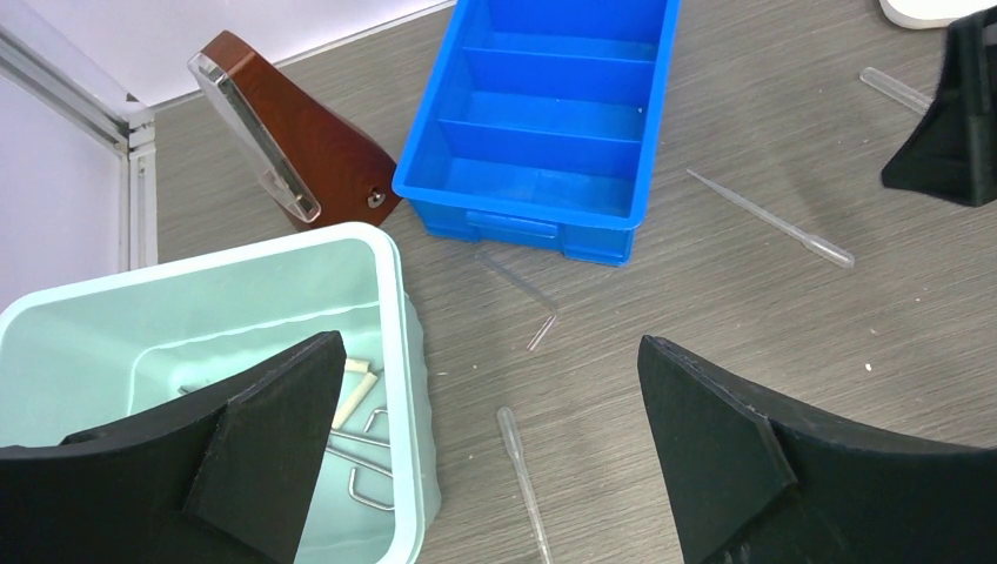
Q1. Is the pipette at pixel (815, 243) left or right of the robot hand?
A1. Right

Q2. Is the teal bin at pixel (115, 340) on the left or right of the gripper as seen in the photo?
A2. Left

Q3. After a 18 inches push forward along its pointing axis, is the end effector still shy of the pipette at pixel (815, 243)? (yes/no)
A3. No

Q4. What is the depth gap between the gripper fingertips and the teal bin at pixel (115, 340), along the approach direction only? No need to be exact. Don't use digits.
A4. Six inches

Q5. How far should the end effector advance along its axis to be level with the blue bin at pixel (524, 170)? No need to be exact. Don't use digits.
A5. Twelve inches

